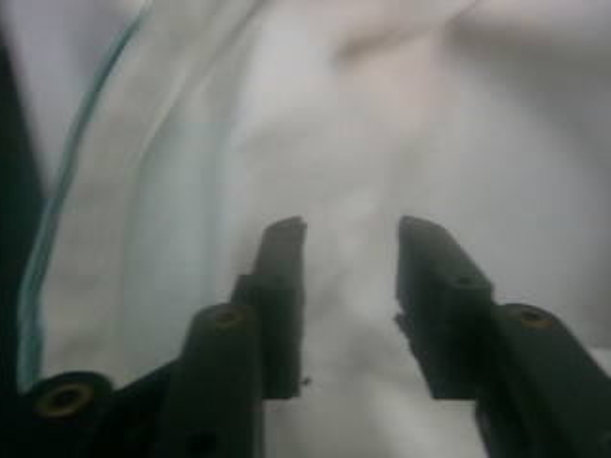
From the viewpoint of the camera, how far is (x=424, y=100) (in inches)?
7.28

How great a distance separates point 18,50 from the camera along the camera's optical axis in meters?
0.214

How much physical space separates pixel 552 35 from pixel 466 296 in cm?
16.2

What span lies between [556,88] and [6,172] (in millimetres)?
255

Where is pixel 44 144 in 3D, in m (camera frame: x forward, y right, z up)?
(0.196, -0.122, 0.040)

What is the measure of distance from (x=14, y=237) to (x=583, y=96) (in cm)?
26.1

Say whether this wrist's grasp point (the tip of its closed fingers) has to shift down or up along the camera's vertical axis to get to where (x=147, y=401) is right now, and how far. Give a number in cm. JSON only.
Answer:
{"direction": "down", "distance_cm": 2.0}

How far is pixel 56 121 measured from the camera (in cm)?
19.9

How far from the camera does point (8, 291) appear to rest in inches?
7.16

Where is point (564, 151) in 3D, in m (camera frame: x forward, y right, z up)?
(0.180, 0.115, 0.034)

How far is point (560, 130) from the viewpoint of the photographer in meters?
0.181

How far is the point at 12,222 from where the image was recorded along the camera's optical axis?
189mm

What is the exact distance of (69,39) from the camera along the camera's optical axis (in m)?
0.214

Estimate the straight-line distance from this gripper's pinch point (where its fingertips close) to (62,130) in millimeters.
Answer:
160

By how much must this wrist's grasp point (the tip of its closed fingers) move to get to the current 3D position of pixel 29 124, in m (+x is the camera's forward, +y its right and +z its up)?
(0.090, -0.144, 0.057)

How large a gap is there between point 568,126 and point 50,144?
237mm

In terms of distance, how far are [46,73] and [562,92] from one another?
24.5cm

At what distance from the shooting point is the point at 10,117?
0.204 m

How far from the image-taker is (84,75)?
206 millimetres

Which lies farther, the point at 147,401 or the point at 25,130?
the point at 25,130

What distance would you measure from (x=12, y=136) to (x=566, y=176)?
0.257 metres

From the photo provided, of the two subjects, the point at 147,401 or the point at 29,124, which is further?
the point at 29,124

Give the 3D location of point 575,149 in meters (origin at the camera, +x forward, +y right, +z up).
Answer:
(0.180, 0.120, 0.035)
